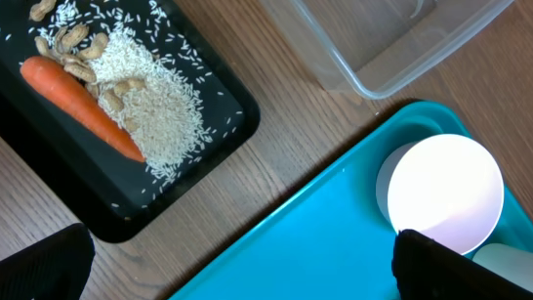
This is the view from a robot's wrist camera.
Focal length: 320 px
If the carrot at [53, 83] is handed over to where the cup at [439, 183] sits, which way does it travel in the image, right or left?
Right.
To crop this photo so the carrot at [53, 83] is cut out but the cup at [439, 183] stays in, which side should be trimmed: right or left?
Left.
